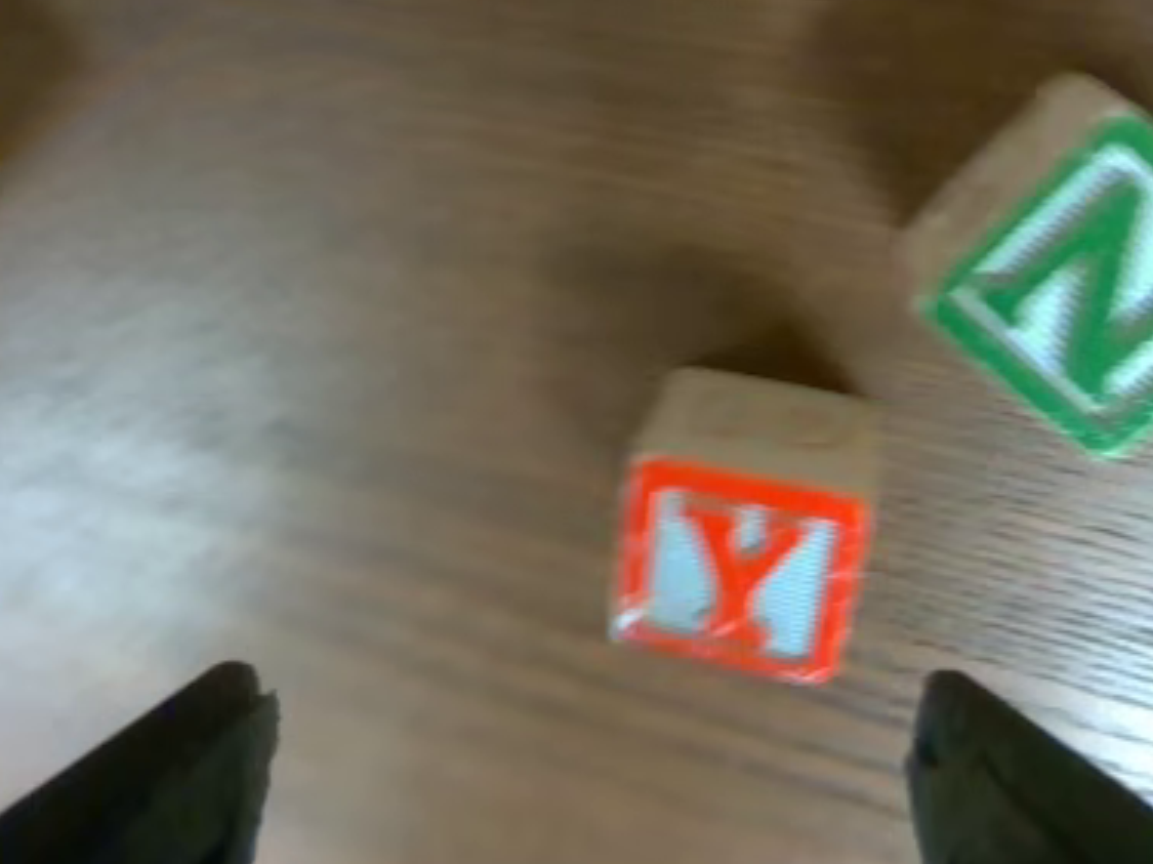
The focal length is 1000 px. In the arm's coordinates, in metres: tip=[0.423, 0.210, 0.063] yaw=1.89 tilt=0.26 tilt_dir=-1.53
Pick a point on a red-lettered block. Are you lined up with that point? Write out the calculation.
Red-lettered block: at (748, 515)
Spot straight below the gripper: (657, 522)
Offset right in the picture: about 0.011 m
Offset up in the picture: about 0.003 m
Picture right, in the arm's axes = (cos(yaw), sin(yaw)) = (cos(1.89), sin(1.89)) = (-0.314, 0.949)
Picture up, in the arm's axes = (-sin(yaw), cos(yaw)) = (-0.949, -0.314)
Move = offset right * picture right + offset up * picture up = 0.011 * (-0.314, 0.949) + 0.003 * (-0.949, -0.314) = (-0.006, 0.009) m
Goal = tip + move = (0.423, 0.210) + (-0.006, 0.009) = (0.417, 0.219) m
Length of the move = sqrt((-0.006)^2 + 0.009^2) = 0.011 m
Lined up (within 0.02 m)? 0.011 < 0.02, so yes
